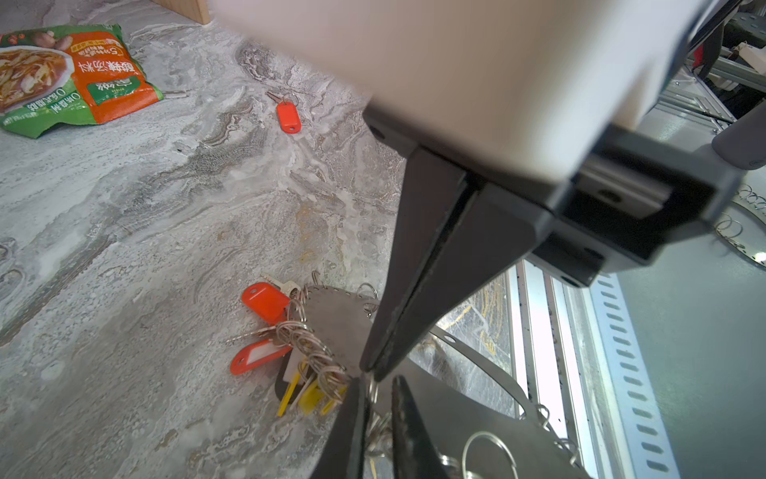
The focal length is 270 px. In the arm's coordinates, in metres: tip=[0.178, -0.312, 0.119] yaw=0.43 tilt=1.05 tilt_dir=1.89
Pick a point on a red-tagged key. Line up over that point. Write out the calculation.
Red-tagged key: at (264, 298)
Spot straight below the gripper: (375, 392)
Offset right in the picture ≈ -0.068 m
Offset up in the picture ≈ 0.066 m
Picture right, in the arm's axes = (cos(yaw), sin(yaw)) = (cos(0.43), sin(0.43)) = (0.909, 0.417)
Picture up, in the arm's axes = (-sin(yaw), cos(yaw)) = (-0.417, 0.909)
Move = offset right × picture right + offset up × picture up = -0.068 × (0.909, 0.417) + 0.066 × (-0.417, 0.909) = (-0.089, 0.032) m
Target = tip + move = (0.178, -0.312) + (-0.089, 0.032) = (0.089, -0.280) m
Length of the move = √((-0.089)² + 0.032²) = 0.095 m
Lined up to begin with (within 0.02 m)? 0.095 ≥ 0.02, so no
